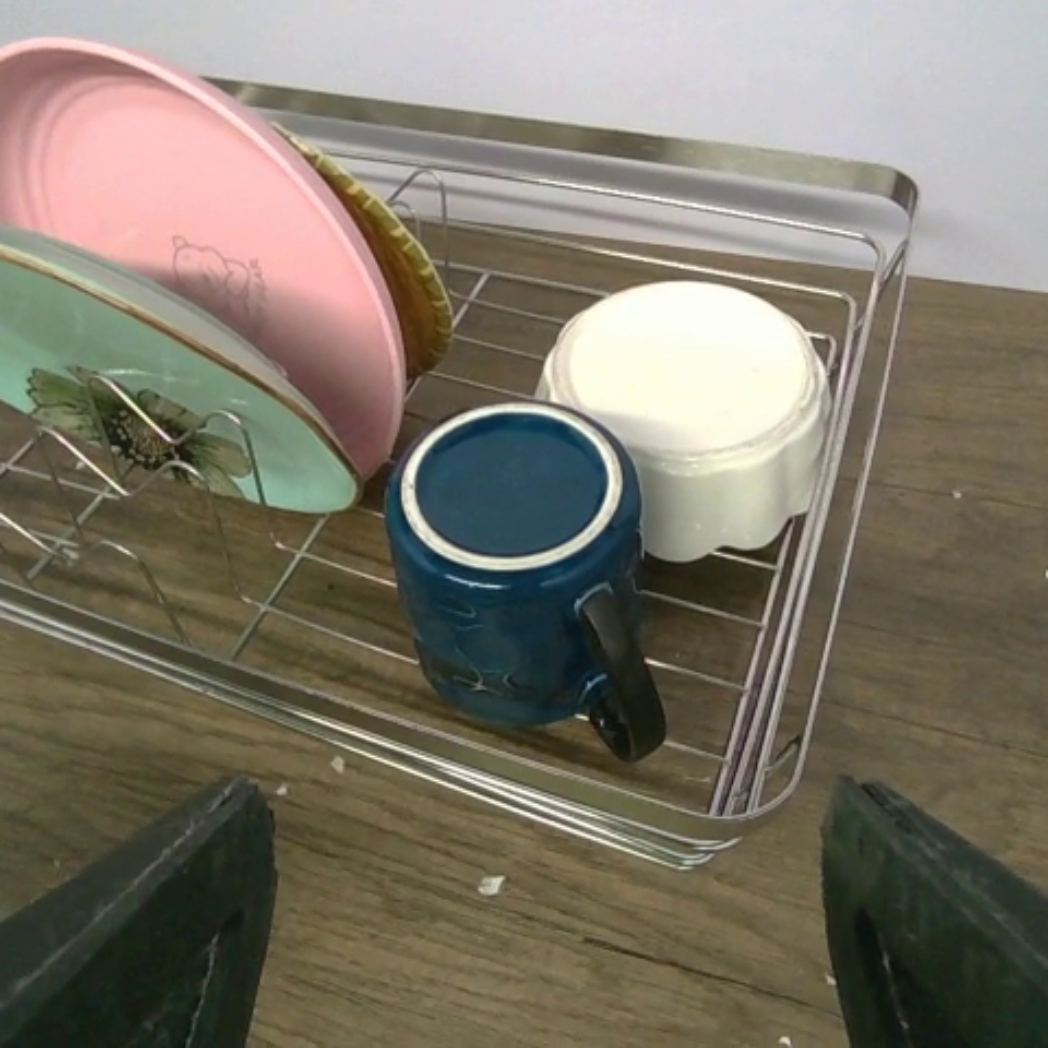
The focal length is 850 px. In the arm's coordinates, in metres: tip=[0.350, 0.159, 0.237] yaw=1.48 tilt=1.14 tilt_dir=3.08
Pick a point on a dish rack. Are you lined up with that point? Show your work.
Dish rack: pixel (265, 610)
Going straight down, the gripper lands: below the picture
Offset right in the picture ≈ -0.139 m
Offset up in the picture ≈ 0.180 m
Picture right, in the arm's axes = (cos(yaw), sin(yaw)) = (cos(1.48), sin(1.48)) = (0.091, 0.996)
Picture up, in the arm's axes = (-sin(yaw), cos(yaw)) = (-0.996, 0.091)
Move = offset right * picture right + offset up * picture up = -0.139 * (0.091, 0.996) + 0.180 * (-0.996, 0.091) = (-0.192, -0.122) m
Target = tip + move = (0.350, 0.159) + (-0.192, -0.122) = (0.158, 0.037) m
Distance to move = sqrt((-0.192)^2 + (-0.122)^2) = 0.227 m
Lined up (within 0.02 m)? 0.227 >= 0.02, so no
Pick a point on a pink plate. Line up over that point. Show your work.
Pink plate: pixel (94, 147)
Going straight down, the gripper lands: below the picture
Offset right in the picture ≈ -0.177 m
Offset up in the picture ≈ 0.283 m
Picture right, in the arm's axes = (cos(yaw), sin(yaw)) = (cos(1.48), sin(1.48)) = (0.091, 0.996)
Picture up, in the arm's axes = (-sin(yaw), cos(yaw)) = (-0.996, 0.091)
Move = offset right * picture right + offset up * picture up = -0.177 * (0.091, 0.996) + 0.283 * (-0.996, 0.091) = (-0.298, -0.151) m
Target = tip + move = (0.350, 0.159) + (-0.298, -0.151) = (0.052, 0.008) m
Distance to move = sqrt((-0.298)^2 + (-0.151)^2) = 0.334 m
Lined up already (within 0.02 m)? 0.334 >= 0.02, so no
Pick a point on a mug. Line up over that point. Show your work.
Mug: pixel (511, 503)
Going straight down, the gripper lands: below the picture
Offset right in the picture ≈ -0.018 m
Offset up in the picture ≈ 0.143 m
Picture right, in the arm's axes = (cos(yaw), sin(yaw)) = (cos(1.48), sin(1.48)) = (0.091, 0.996)
Picture up, in the arm's axes = (-sin(yaw), cos(yaw)) = (-0.996, 0.091)
Move = offset right * picture right + offset up * picture up = -0.018 * (0.091, 0.996) + 0.143 * (-0.996, 0.091) = (-0.144, -0.005) m
Target = tip + move = (0.350, 0.159) + (-0.144, -0.005) = (0.206, 0.154) m
Distance to move = sqrt((-0.144)^2 + (-0.005)^2) = 0.144 m
Lined up already (within 0.02 m)? 0.144 >= 0.02, so no
